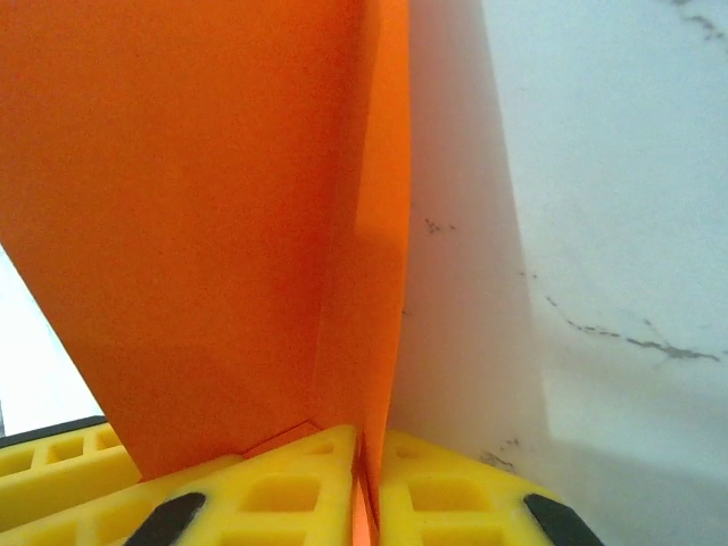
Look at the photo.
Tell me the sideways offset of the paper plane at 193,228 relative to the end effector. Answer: 32 millimeters left
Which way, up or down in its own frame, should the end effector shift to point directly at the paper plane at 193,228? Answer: up
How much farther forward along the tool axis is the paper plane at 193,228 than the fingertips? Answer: 9 millimeters
